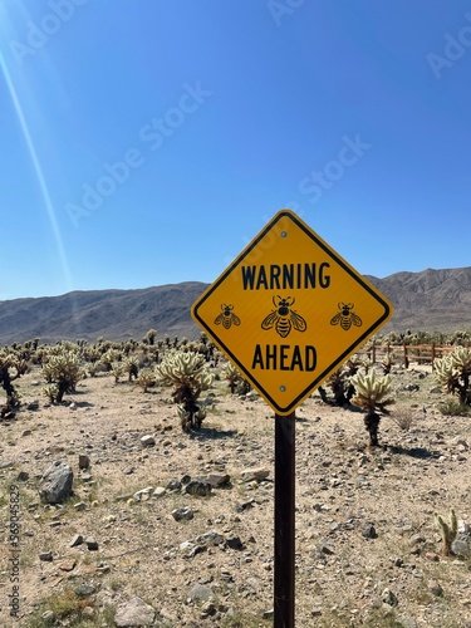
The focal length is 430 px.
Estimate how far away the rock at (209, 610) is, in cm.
413.9
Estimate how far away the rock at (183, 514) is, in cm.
606.2
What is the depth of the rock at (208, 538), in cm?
543.4
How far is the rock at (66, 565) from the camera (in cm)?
498.0
